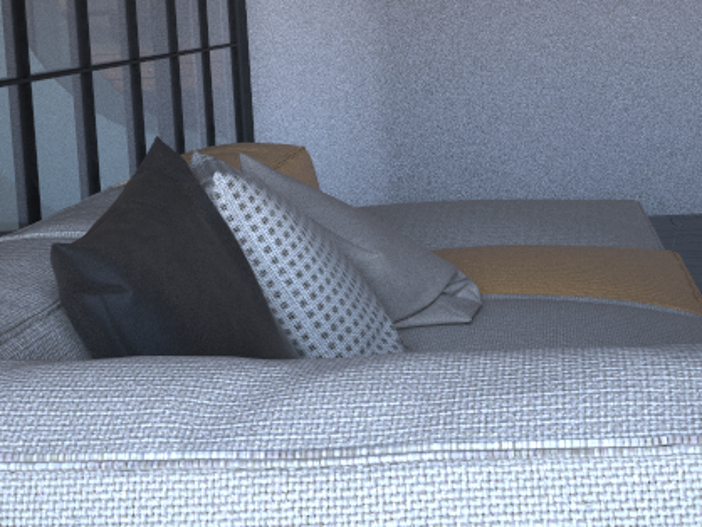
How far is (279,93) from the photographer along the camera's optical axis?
6202mm

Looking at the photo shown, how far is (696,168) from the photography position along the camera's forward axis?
6.05 meters

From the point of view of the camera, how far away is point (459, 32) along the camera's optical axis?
607cm

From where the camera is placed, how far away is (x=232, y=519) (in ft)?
3.34

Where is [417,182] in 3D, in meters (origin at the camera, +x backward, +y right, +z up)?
(-6.20, 0.28, 0.34)

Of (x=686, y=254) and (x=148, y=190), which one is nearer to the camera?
(x=148, y=190)

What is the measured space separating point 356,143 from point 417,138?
254mm

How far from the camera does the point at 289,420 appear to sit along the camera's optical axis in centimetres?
106

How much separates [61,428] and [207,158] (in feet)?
4.10

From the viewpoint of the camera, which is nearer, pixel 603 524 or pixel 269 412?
pixel 603 524

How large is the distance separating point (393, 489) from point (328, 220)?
137cm

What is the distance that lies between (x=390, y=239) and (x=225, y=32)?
2880mm

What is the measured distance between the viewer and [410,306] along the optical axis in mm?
2327

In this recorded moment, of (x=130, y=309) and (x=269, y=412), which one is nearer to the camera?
(x=269, y=412)

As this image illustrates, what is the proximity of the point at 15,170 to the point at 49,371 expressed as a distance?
76.0 inches

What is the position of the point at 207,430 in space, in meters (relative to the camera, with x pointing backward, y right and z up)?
(-1.06, -0.10, -0.12)

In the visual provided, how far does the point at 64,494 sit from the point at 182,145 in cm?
337

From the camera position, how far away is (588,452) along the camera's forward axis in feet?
3.26

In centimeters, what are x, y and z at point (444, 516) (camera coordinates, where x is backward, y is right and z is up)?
(-100, 6, -17)

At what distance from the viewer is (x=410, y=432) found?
3.39 ft

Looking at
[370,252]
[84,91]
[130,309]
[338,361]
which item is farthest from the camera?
[84,91]

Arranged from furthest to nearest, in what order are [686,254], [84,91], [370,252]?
[686,254] → [84,91] → [370,252]

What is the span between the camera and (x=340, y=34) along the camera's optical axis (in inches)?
241
